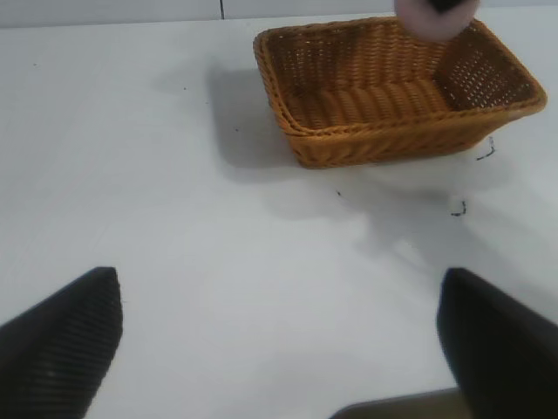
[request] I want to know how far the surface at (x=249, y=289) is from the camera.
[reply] Roughly 37.4 cm from the viewpoint.
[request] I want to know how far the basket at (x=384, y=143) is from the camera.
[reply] Roughly 42.1 cm from the viewpoint.
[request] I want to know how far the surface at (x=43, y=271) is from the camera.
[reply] Roughly 37.6 cm from the viewpoint.
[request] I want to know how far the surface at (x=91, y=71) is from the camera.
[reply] Roughly 54.2 cm from the viewpoint.
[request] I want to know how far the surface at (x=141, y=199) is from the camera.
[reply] Roughly 42.5 cm from the viewpoint.
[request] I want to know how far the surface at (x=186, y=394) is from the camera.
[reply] Roughly 32.2 cm from the viewpoint.
